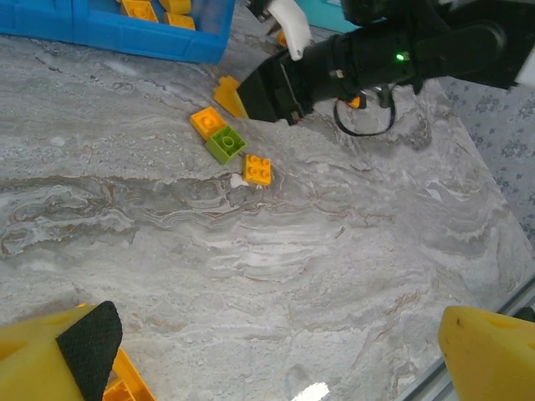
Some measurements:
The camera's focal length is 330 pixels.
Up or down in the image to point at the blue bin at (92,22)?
Up.

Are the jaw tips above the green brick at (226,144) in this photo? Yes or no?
No.

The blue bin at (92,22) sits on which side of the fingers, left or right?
Left.

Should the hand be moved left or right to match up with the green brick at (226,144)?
Left.

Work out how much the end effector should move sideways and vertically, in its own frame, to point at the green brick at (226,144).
Left 5.5 centimetres and down 2.8 centimetres.

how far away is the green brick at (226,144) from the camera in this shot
Approximately 36.2 centimetres.

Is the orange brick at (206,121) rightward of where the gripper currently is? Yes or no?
No.

